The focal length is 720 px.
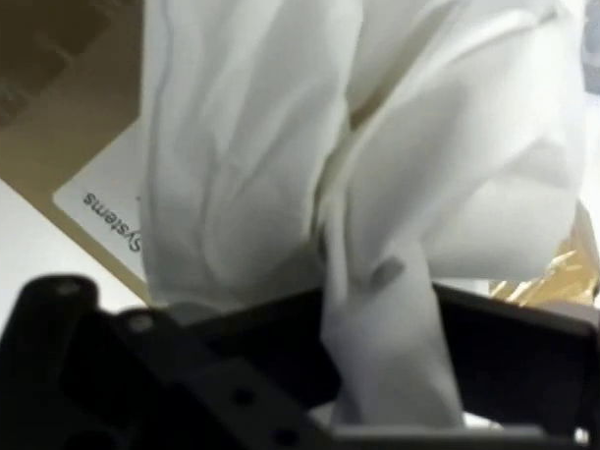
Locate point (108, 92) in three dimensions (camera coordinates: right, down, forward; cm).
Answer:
(-5.6, -3.8, 20.3)

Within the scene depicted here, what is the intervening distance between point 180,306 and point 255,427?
0.057 m

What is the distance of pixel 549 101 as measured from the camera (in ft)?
0.448

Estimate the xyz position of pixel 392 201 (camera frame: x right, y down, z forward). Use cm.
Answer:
(1.6, -0.4, 13.0)

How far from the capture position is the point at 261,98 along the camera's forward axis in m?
0.126

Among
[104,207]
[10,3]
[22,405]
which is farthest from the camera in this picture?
[104,207]

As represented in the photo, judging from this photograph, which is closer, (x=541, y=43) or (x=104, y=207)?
(x=541, y=43)

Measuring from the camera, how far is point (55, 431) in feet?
0.289

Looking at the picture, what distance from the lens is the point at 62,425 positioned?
89 millimetres

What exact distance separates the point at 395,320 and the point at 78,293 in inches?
2.10

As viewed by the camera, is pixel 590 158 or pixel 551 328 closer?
pixel 551 328

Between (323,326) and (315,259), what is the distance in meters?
0.014

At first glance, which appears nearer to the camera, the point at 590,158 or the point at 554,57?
the point at 554,57

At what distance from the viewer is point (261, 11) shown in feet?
0.405

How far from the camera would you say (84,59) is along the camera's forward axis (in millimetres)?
198

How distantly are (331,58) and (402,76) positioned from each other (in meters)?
0.016

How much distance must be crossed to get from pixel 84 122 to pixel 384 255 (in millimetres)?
116

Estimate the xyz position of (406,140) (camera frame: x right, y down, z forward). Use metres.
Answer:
(0.019, -0.015, 0.132)

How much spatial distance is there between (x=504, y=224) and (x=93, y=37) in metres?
0.122

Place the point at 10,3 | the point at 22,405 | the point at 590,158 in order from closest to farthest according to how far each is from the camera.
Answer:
the point at 22,405, the point at 10,3, the point at 590,158

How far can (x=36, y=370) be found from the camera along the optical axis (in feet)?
0.326

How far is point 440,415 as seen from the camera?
117mm

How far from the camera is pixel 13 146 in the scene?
0.205m
